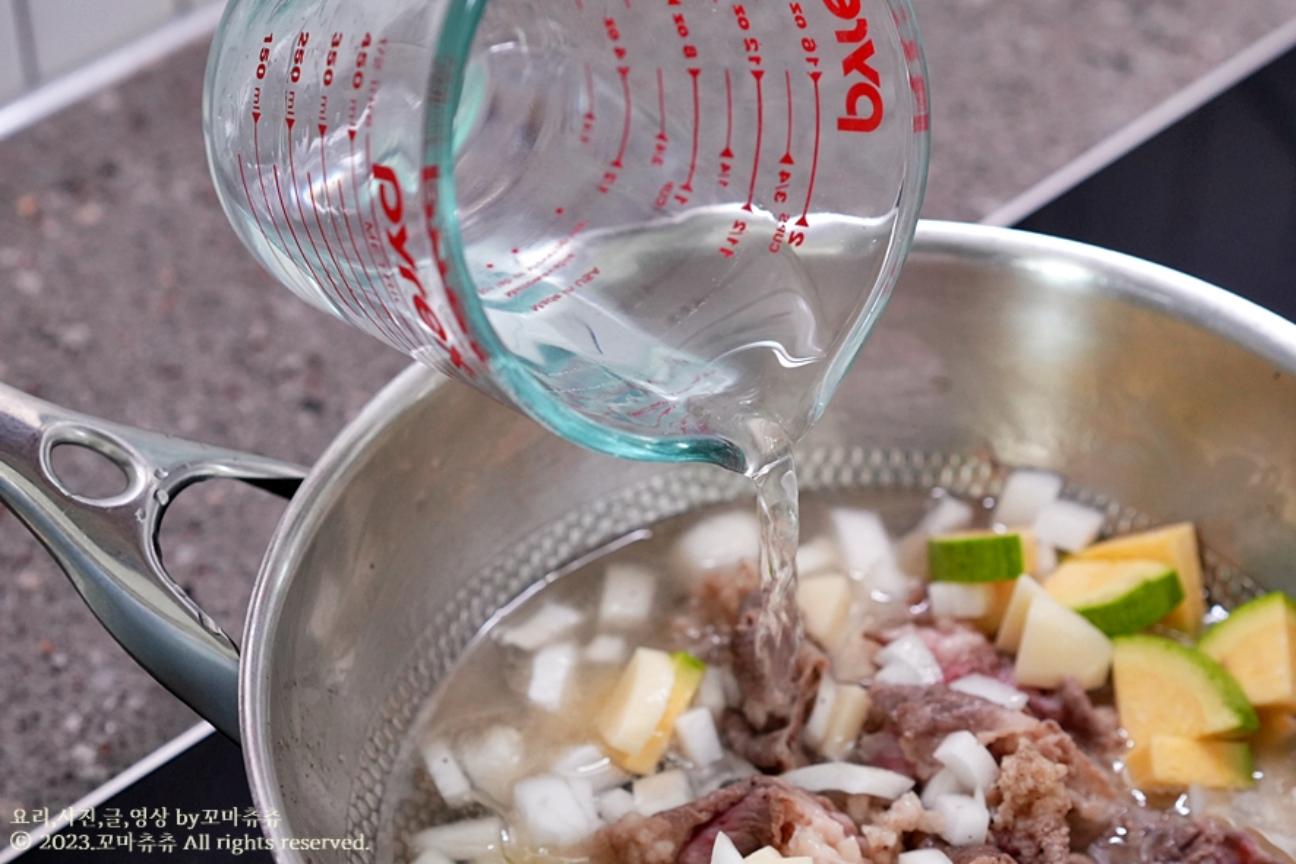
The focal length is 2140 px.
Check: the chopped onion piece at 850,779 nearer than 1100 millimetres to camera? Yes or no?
yes
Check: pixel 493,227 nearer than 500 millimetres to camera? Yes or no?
yes
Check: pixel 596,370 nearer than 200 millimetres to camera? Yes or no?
no
